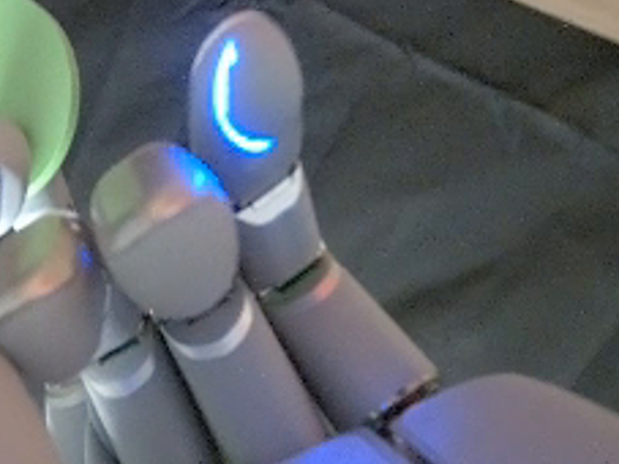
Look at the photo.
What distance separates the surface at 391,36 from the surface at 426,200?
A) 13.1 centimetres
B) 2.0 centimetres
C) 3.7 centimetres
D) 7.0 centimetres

A

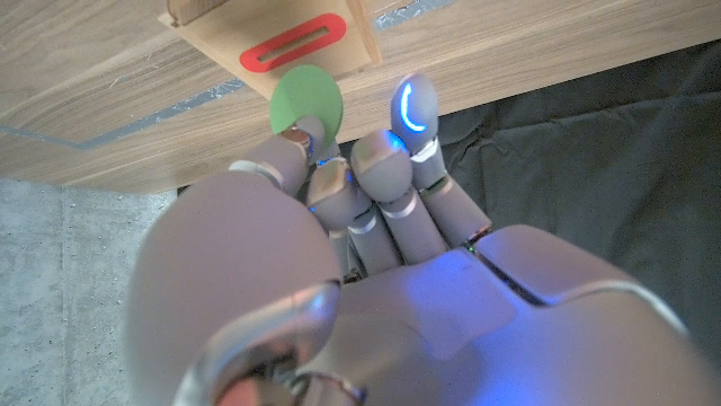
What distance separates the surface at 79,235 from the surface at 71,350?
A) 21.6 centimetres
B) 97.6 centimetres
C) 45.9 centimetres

A

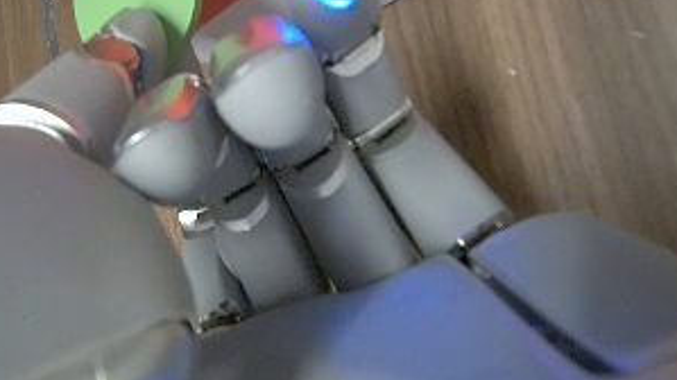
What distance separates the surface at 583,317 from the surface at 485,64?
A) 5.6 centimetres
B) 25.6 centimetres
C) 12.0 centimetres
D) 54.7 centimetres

C

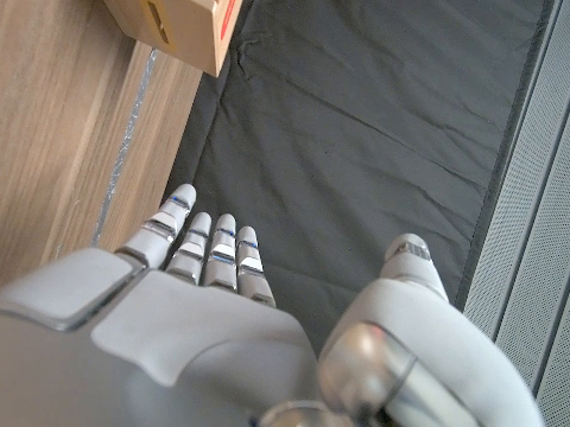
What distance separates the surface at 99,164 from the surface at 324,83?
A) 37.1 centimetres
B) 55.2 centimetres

B

